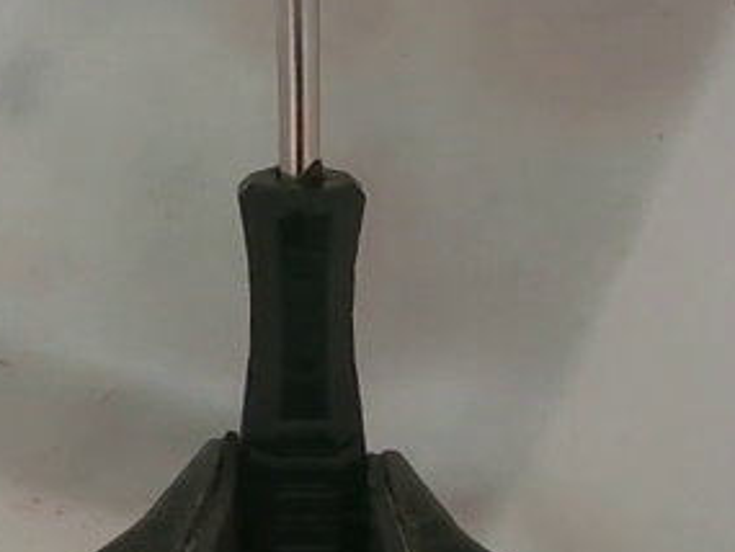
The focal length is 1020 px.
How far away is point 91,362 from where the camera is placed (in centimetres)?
16.2

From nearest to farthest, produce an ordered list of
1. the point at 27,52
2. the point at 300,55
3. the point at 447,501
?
the point at 300,55
the point at 27,52
the point at 447,501

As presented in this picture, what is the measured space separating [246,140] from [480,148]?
36 mm

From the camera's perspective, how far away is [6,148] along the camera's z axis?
153mm

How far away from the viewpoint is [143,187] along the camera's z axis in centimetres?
15.6

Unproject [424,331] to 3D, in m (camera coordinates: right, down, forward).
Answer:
(0.009, 0.009, 0.165)

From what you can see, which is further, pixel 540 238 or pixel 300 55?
pixel 540 238

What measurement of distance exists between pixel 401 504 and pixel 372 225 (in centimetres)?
5.6

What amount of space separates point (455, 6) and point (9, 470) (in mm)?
104

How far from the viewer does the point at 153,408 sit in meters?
0.165

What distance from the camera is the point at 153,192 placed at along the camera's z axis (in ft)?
0.513

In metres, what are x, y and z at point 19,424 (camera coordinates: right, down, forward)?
(-0.058, 0.025, 0.164)

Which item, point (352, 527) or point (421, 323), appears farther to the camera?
point (421, 323)

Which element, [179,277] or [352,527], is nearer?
[352,527]

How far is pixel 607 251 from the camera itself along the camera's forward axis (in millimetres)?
164

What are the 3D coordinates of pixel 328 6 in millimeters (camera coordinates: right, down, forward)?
(-6, -39, 151)

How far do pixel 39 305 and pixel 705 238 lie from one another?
10.7 cm

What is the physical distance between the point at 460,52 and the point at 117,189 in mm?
56

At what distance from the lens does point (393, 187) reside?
6.23 inches

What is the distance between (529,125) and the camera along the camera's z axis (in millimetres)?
158

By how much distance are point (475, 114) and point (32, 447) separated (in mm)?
90

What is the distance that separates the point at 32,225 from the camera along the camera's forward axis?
0.156 m

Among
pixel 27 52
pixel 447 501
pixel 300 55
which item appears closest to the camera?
pixel 300 55
